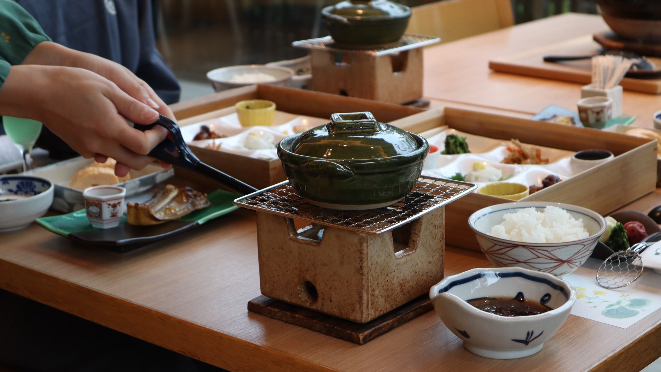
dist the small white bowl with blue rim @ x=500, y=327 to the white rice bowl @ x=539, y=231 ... 6.1 in
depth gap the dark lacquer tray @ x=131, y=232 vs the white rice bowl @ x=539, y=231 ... 7.0 in
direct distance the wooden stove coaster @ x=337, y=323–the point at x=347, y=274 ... 2.0 in
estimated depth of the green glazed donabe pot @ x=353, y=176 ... 35.5 in
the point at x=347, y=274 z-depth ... 36.3 in
